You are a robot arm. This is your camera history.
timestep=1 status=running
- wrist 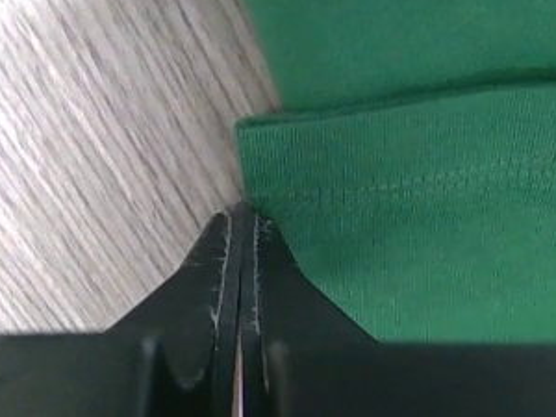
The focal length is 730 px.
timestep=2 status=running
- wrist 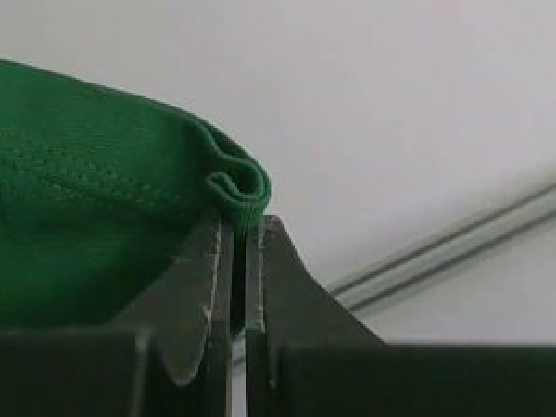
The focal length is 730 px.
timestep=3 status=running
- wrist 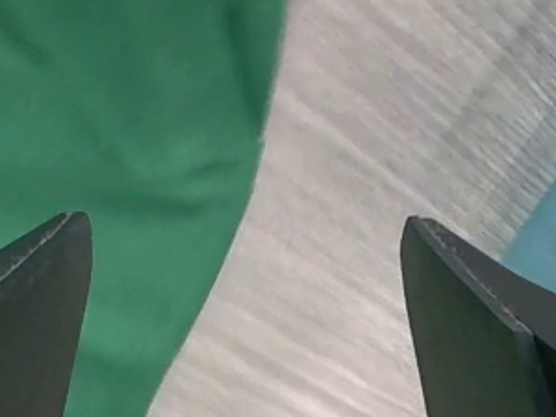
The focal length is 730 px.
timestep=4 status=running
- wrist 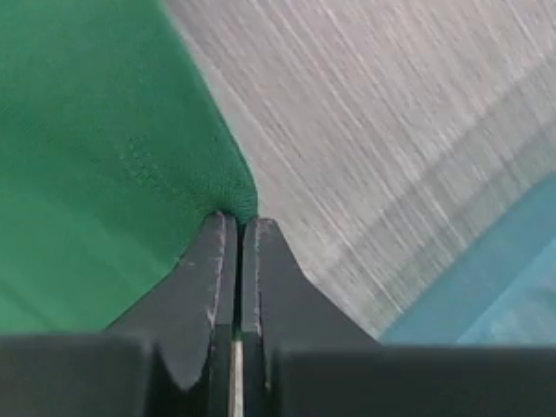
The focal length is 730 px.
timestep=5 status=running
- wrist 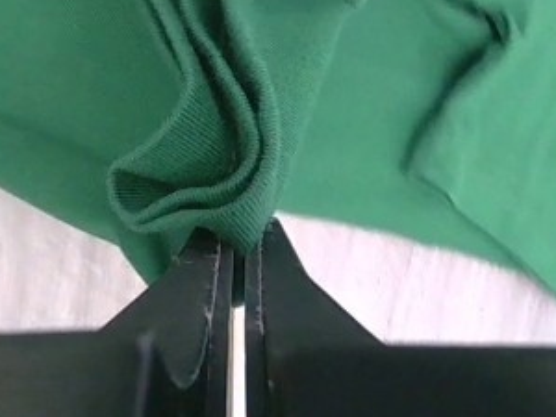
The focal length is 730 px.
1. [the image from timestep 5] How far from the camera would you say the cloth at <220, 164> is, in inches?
5.4in.
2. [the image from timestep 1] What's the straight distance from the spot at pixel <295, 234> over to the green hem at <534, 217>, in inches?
1.9in.
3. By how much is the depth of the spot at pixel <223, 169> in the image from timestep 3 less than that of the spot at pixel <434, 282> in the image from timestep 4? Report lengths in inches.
6.3in.
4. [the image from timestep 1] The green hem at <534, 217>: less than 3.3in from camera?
No.
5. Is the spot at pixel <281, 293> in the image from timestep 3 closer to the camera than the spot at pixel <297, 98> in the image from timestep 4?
Yes.
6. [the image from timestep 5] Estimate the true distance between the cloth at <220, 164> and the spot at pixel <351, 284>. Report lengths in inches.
8.4in.
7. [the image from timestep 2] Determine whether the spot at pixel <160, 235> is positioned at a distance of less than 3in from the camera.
No.
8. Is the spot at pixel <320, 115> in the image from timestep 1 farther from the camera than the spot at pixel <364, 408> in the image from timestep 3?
No.
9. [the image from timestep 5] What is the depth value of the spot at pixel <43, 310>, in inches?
10.4in.
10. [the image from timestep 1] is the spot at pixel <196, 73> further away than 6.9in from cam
No.
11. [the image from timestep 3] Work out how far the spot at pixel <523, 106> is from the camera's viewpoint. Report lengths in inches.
10.3in.
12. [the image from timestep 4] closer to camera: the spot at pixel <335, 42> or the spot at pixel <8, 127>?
The spot at pixel <8, 127>.
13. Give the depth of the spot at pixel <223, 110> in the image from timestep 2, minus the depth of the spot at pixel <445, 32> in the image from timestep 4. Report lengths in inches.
9.3in.
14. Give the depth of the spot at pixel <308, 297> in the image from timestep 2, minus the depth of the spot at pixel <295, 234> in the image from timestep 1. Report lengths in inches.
-1.9in.
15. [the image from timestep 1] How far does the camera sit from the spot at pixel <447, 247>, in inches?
5.9in.
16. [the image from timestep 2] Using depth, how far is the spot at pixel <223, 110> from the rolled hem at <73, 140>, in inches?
17.5in.
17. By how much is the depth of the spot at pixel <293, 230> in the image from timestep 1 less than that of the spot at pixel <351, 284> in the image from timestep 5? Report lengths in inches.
7.6in.
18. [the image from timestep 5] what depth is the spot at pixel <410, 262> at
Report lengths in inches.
14.0in.
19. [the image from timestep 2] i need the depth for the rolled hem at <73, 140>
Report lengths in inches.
6.0in.
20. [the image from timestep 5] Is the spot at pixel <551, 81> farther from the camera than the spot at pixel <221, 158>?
Yes.
